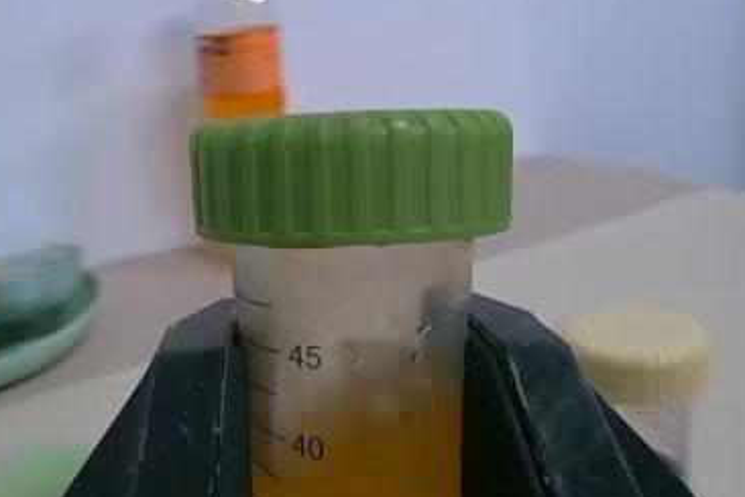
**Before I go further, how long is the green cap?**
Approx. 3.3 centimeters.

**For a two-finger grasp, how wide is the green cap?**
Approx. 1.2 centimeters.

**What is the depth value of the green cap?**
Approx. 7.3 centimeters.

